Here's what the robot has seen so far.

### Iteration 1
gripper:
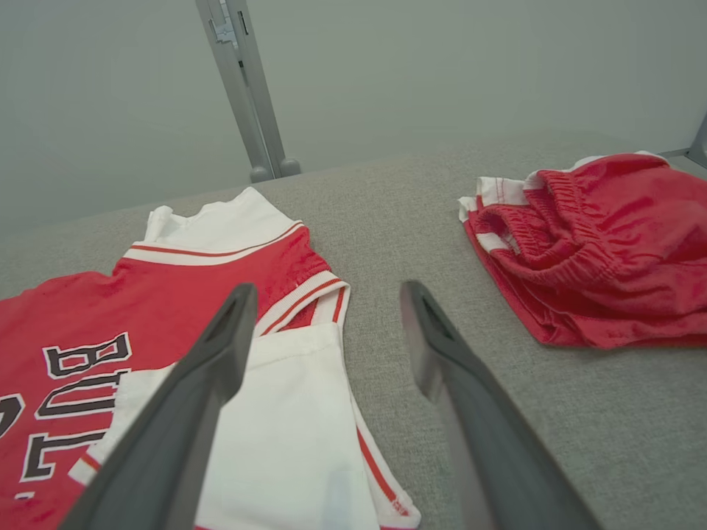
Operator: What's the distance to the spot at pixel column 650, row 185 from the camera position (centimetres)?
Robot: 27.0
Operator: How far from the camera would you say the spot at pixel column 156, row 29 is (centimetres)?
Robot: 47.6
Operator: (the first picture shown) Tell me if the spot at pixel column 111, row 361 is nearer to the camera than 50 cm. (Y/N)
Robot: Y

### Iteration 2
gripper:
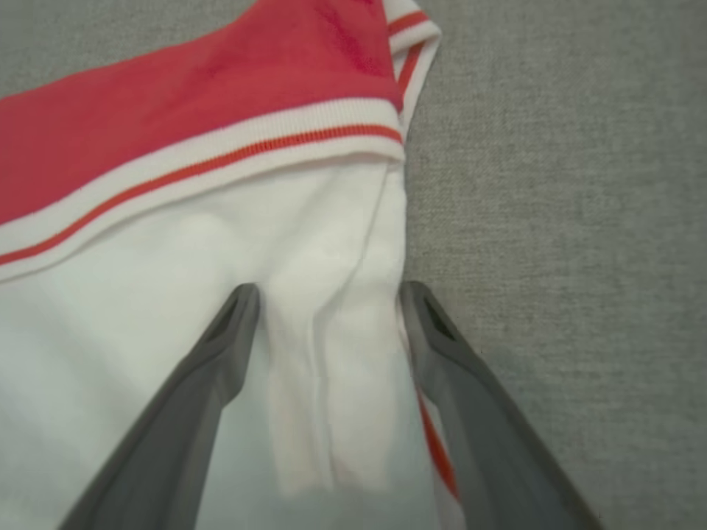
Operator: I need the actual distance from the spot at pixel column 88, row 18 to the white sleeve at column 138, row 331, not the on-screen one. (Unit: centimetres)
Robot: 13.5
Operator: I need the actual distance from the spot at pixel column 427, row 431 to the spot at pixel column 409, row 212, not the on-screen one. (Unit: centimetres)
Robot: 5.8
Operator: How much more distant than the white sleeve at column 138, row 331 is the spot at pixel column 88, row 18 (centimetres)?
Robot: 3.0
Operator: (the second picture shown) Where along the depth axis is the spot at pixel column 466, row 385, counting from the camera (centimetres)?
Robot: 7.4
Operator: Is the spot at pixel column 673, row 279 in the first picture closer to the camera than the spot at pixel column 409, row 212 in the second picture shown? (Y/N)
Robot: N
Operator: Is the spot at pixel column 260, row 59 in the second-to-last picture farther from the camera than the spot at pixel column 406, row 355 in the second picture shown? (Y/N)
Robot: Y
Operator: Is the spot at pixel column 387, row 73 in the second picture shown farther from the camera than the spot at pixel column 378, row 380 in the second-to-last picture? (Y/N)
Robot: N
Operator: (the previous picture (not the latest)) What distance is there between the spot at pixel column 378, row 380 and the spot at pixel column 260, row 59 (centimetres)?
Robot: 55.8
